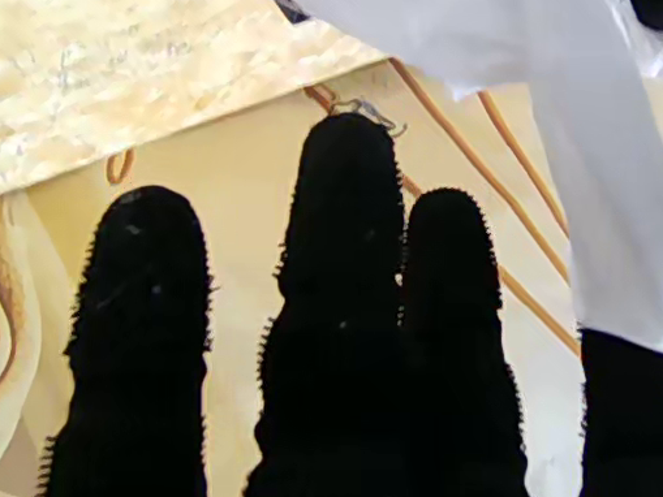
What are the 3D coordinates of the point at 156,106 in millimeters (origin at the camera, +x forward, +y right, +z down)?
(490, -109, -94)

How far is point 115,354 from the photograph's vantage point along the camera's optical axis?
0.337 feet

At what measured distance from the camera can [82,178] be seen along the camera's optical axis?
20.04 inches

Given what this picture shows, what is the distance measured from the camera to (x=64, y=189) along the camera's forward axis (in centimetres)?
50.4

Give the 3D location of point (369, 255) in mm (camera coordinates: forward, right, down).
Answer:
(92, 5, 1)

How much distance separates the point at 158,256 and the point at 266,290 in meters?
0.391

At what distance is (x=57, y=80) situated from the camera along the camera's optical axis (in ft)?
1.349

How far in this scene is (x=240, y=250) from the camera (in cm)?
50.7

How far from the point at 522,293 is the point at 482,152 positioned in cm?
14.1

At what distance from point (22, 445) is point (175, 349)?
352 millimetres

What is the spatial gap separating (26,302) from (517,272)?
334mm

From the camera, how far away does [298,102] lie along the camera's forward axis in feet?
1.933

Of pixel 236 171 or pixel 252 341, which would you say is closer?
pixel 252 341

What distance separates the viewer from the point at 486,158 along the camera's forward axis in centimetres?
61.8

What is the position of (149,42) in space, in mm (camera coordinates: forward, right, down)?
(421, -99, -117)

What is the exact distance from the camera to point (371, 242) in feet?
0.303

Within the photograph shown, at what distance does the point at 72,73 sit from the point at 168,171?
0.125m

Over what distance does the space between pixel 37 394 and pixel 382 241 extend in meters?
0.385

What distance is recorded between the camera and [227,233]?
0.511 m
